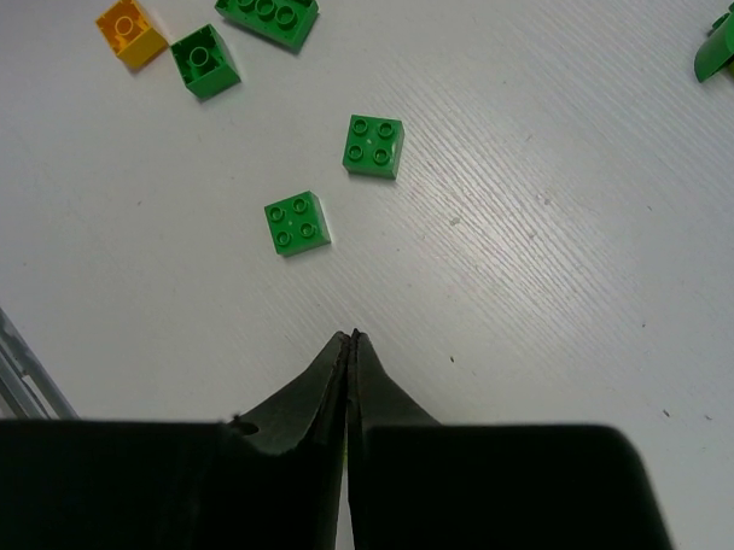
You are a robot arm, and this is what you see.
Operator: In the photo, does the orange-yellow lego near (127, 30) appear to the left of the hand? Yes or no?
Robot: Yes
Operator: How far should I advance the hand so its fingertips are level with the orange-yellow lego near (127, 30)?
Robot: 262 mm
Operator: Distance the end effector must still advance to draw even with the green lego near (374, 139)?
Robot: 170 mm
